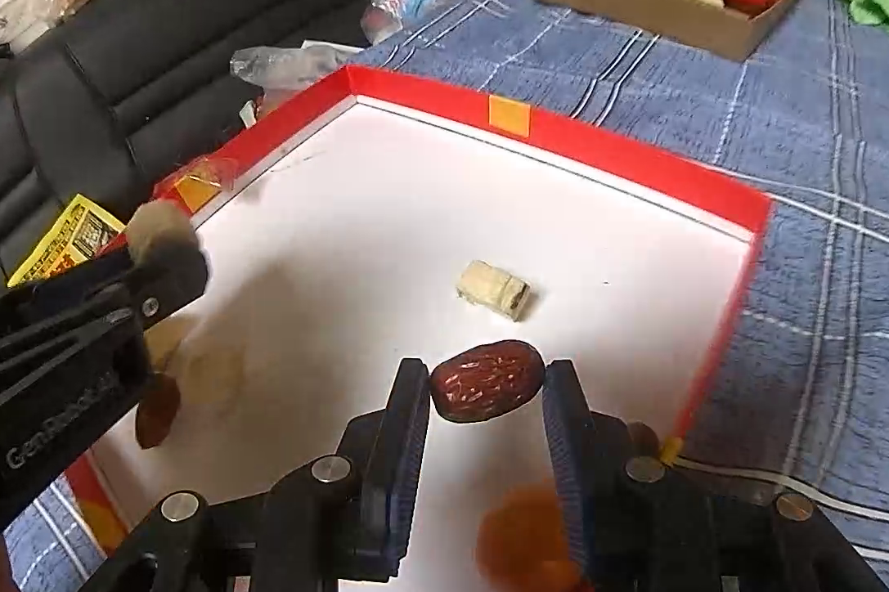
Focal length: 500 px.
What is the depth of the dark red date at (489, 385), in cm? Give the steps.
Physical size: about 1.8 cm
Opposite edges: (476, 346), (500, 416)
Size in the image = sqrt((500 - 476)^2 + (416 - 346)^2) = 74 px
Distance from the camera = focal length * physical size / size in the image = 500 * 1.8 / 74 = 12.2 cm
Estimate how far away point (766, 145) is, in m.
0.244
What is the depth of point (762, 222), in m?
0.185
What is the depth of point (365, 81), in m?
0.299
